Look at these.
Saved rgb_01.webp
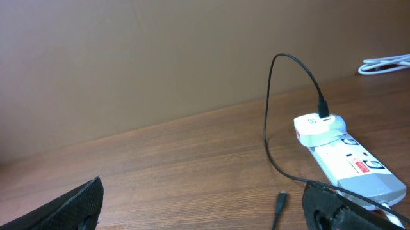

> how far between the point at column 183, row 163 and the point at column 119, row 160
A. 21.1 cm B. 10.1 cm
A. 21.1 cm
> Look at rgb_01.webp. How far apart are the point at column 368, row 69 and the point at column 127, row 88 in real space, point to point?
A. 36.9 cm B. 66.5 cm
B. 66.5 cm
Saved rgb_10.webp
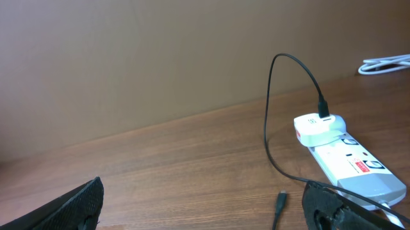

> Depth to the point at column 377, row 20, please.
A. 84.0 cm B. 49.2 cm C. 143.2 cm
B. 49.2 cm
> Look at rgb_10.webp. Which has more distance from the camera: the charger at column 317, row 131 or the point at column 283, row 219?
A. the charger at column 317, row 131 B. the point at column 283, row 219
A. the charger at column 317, row 131
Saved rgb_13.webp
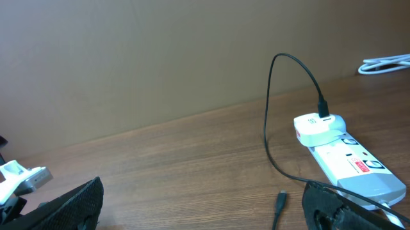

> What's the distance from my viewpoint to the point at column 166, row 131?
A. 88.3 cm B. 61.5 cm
B. 61.5 cm
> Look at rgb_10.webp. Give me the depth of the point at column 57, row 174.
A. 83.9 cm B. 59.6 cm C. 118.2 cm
B. 59.6 cm
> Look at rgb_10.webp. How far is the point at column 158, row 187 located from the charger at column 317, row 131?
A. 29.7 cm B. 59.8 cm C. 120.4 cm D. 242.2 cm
A. 29.7 cm
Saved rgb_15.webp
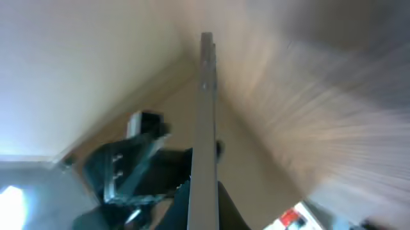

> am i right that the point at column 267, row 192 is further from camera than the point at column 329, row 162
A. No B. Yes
B. Yes
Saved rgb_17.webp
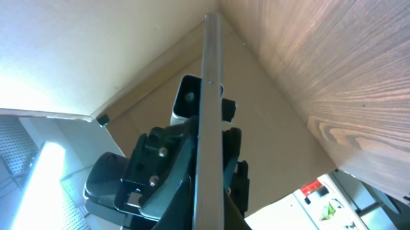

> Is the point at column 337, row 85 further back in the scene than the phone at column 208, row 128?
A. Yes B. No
A. Yes
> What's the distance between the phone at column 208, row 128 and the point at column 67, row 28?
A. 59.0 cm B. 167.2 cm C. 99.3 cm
A. 59.0 cm
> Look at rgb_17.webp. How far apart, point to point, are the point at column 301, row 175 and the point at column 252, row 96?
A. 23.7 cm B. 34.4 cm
B. 34.4 cm
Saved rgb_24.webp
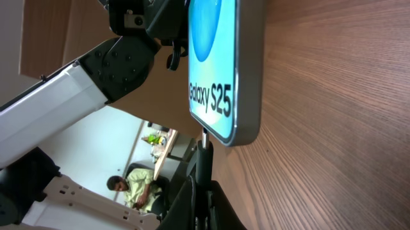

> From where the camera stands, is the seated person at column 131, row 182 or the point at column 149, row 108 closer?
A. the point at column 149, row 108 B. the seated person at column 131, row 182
A. the point at column 149, row 108
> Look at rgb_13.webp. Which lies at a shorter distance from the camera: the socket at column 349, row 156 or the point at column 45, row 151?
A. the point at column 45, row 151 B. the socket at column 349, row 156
B. the socket at column 349, row 156
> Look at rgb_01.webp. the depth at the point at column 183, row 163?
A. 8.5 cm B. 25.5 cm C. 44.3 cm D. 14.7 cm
C. 44.3 cm
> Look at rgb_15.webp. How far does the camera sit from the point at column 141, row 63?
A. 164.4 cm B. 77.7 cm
B. 77.7 cm
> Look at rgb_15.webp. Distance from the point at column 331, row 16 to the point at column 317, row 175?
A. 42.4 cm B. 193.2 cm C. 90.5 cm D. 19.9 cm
A. 42.4 cm
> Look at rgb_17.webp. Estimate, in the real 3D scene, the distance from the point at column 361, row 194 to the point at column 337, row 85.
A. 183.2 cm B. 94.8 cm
A. 183.2 cm
